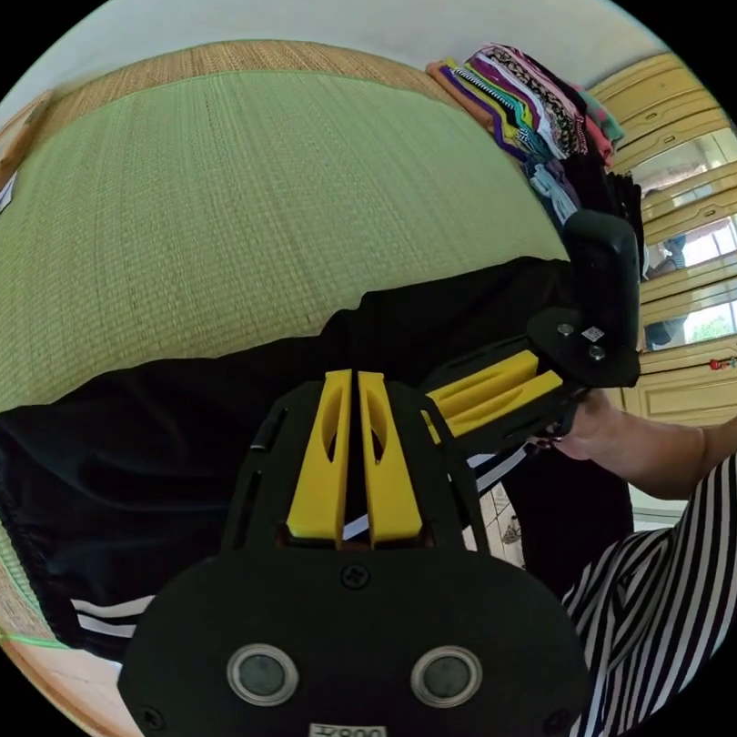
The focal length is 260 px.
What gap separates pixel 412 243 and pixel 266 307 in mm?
226

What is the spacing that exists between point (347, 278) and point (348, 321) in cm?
5.8

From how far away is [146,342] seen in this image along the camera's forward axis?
0.624 ft

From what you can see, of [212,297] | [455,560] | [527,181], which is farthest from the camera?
[527,181]

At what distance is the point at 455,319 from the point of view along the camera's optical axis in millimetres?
330

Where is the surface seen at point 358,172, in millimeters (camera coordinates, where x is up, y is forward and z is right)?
(302, 330, -13)

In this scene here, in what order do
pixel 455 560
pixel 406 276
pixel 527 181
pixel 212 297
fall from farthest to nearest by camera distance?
1. pixel 527 181
2. pixel 406 276
3. pixel 212 297
4. pixel 455 560

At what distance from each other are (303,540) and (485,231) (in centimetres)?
54.9

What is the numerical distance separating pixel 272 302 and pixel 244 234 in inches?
3.65

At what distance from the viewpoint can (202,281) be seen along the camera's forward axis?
0.22 metres

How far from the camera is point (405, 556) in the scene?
4.8 cm

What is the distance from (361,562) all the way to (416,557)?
13 mm

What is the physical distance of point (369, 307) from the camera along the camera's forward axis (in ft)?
0.95

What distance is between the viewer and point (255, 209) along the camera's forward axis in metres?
0.26

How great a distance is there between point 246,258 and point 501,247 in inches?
18.31

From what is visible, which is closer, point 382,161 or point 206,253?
point 206,253

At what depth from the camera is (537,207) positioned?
2.003 feet

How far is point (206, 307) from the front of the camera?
0.22 meters

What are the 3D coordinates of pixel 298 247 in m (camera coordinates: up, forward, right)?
(0.140, 0.273, -0.079)

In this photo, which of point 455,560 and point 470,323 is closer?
point 455,560

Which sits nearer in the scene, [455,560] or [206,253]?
[455,560]

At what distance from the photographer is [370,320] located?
286 millimetres

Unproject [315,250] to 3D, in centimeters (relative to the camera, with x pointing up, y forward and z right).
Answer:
(13.9, 28.0, -6.1)
